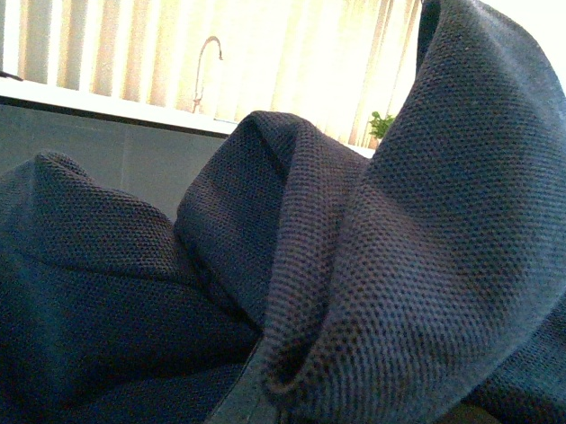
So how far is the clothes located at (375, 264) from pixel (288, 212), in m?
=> They're about 0.018 metres apart.
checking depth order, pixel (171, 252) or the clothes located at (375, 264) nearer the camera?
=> Pretty sure it's the clothes located at (375, 264).
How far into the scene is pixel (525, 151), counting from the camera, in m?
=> It's about 0.062 metres away.
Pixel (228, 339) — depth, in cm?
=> 8.3 centimetres, roughly.
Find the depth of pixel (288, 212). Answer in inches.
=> 2.6 inches from the camera.
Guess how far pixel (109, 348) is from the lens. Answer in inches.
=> I'd estimate 3.2 inches.
